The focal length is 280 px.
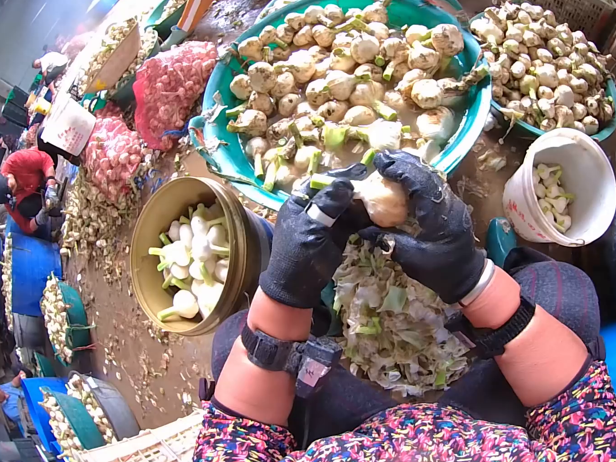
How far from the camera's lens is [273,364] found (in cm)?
25.6

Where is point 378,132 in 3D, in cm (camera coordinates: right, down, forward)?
(11.2, -16.1, 42.5)

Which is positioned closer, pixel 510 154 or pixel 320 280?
pixel 320 280

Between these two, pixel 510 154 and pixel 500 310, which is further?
pixel 510 154

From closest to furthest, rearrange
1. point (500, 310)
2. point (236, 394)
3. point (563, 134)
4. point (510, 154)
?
point (500, 310), point (236, 394), point (563, 134), point (510, 154)

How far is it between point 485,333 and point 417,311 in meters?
0.308

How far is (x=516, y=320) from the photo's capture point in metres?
0.189

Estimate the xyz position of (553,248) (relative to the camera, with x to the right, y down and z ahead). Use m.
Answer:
(0.688, 0.061, 0.565)

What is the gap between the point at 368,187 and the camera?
9.60 inches

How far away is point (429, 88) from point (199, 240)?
49.2 centimetres

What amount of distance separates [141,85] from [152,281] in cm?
84.9

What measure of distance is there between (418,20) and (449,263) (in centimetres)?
54.6

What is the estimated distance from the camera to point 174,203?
1.895 ft

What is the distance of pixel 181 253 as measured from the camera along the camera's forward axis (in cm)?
54.4

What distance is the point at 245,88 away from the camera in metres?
0.527

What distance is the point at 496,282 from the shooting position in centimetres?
20.6

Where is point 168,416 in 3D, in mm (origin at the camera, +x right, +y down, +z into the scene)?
(-599, 754, 852)

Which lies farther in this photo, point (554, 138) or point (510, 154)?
point (510, 154)

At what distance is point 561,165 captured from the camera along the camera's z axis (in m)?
0.499

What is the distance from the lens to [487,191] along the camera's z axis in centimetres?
64.4

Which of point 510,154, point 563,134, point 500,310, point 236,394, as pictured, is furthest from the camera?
point 510,154

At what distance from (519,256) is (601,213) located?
25.5 centimetres

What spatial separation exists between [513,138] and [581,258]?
41.3 cm
